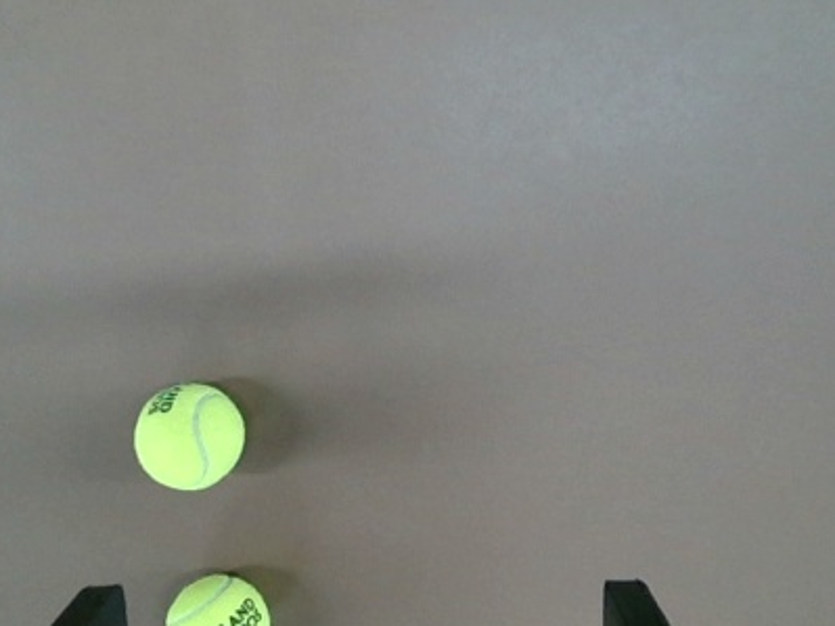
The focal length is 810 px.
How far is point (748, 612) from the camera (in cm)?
55.5
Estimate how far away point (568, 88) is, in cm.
50.6
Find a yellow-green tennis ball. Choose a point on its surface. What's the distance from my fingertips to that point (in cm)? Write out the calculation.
Where the fingertips would meet: at (365, 597), depth ≈ 16.4 cm
Yellow-green tennis ball: at (189, 426), depth ≈ 48.7 cm
Forward = object depth - fingertip depth = 48.7 - 16.4 = 32.3 cm
Right of the fingertips ≈ -12.8 cm
Down from the fingertips ≈ 1.5 cm
Straight-line distance = sqrt(forward^2 + right^2 + down^2) = sqrt(32.3^2 + (-12.8)^2 + 1.5^2) = 34.8 cm
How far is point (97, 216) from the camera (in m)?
0.532
